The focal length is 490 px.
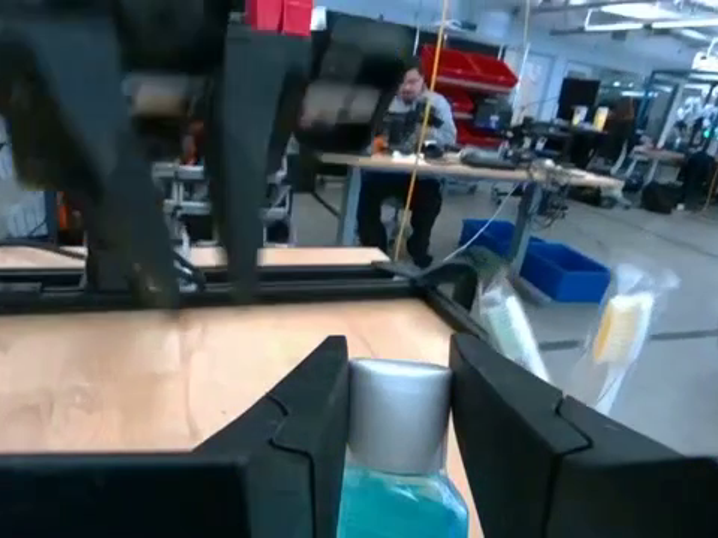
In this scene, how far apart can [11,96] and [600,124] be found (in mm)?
5196

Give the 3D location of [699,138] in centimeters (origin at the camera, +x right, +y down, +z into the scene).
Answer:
(357.5, -137.6, 510.9)

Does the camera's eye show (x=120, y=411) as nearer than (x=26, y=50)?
No

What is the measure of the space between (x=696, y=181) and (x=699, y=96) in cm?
87.5

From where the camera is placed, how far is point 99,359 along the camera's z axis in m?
0.411

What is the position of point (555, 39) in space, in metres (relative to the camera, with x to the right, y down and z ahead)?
(2.009, -2.347, 4.957)

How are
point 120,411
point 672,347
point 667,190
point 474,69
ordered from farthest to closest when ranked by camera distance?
point 667,190
point 474,69
point 672,347
point 120,411

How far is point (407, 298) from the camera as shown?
2.061 ft

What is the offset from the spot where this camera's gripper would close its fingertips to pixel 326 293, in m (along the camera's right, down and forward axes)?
(-0.047, 0.011, 0.473)

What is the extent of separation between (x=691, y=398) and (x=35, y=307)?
8.320 ft

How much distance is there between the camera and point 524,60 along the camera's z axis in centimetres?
501.3

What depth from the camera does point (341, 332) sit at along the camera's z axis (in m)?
0.518

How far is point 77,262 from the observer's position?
1.780 feet

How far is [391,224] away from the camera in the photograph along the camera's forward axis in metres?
2.812

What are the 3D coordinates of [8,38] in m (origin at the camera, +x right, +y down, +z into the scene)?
(-0.087, -0.057, 0.116)

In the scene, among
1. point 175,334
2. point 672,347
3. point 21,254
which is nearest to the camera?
point 175,334

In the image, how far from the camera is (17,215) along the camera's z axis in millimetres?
2321

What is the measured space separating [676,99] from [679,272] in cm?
233.6

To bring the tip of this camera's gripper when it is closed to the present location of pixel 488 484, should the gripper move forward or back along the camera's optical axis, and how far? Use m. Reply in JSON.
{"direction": "back", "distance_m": 0.029}

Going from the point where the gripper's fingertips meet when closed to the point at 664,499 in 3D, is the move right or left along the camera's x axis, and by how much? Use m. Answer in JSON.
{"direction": "right", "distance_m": 0.018}

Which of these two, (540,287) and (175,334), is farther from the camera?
(540,287)

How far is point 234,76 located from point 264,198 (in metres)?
0.039

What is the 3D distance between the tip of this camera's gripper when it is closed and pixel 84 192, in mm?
102

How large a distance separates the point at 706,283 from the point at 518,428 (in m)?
4.421

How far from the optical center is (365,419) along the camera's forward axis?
94 millimetres

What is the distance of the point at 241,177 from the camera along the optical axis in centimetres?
14.0

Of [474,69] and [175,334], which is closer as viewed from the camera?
[175,334]
